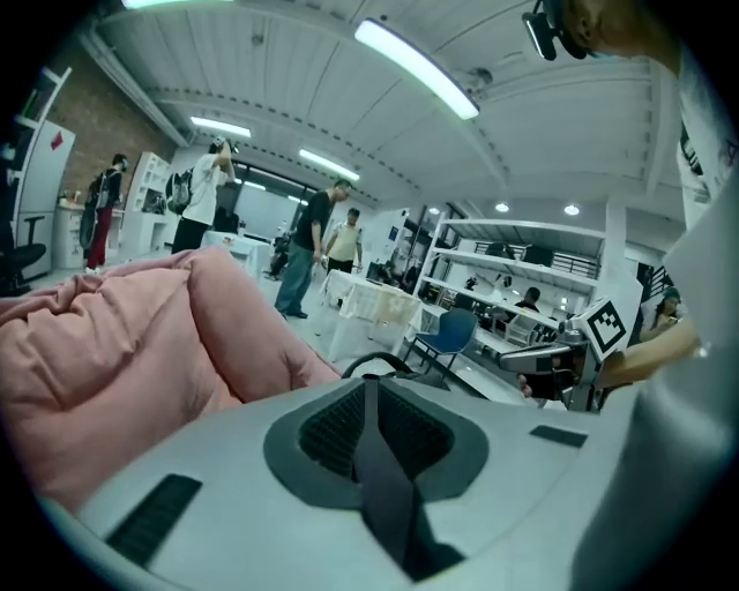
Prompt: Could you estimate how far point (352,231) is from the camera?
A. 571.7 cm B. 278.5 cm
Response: B. 278.5 cm

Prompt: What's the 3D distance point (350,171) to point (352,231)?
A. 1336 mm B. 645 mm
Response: A. 1336 mm

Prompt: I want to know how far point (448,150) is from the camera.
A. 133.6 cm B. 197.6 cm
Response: B. 197.6 cm

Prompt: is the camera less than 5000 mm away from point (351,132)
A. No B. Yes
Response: B. Yes

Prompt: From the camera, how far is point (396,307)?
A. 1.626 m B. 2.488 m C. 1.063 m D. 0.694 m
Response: A. 1.626 m

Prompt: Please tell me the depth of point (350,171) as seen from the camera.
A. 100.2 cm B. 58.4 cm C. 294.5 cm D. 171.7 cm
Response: C. 294.5 cm

